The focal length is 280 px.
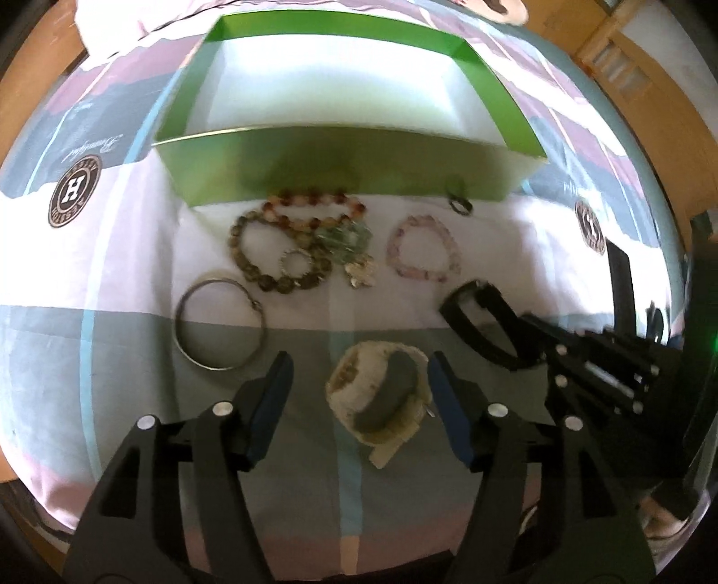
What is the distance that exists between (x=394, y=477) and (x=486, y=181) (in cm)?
23.3

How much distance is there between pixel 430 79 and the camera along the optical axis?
27.1 cm

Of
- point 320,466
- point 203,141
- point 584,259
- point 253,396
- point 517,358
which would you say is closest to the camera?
point 253,396

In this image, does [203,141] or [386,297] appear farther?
[386,297]

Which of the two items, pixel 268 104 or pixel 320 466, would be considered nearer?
pixel 320 466

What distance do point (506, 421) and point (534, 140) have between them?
222 millimetres

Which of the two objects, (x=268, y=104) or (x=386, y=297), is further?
(x=268, y=104)

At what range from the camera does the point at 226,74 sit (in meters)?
0.209

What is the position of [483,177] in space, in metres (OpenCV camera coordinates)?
(0.099, -0.086, 0.191)

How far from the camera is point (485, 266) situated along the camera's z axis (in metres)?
0.210

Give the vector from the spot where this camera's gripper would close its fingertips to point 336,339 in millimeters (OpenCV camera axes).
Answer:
(-14, -1, 41)

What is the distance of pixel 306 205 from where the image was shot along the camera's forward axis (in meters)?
0.190

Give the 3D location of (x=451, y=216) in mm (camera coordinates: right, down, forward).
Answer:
(77, -57, 215)

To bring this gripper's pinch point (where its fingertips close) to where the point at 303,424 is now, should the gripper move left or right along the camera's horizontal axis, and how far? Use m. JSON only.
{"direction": "left", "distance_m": 0.034}

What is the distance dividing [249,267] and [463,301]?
6.02 inches

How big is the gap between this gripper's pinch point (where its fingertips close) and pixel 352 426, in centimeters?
5.4

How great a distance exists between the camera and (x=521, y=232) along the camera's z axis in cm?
23.1

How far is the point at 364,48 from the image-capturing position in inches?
8.97

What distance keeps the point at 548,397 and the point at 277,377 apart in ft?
0.420

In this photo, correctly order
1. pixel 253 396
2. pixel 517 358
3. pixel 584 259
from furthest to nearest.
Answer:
pixel 584 259, pixel 517 358, pixel 253 396

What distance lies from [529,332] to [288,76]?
321mm

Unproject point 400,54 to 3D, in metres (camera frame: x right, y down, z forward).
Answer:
(0.050, -0.272, 0.239)

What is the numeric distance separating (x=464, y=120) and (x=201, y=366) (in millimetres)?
339

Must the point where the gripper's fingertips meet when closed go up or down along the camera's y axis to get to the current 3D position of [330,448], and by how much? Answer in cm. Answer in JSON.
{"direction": "down", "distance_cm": 6.7}

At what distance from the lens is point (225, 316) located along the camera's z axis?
159 millimetres

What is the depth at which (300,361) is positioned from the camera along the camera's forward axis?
0.163m

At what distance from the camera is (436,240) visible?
0.673 ft
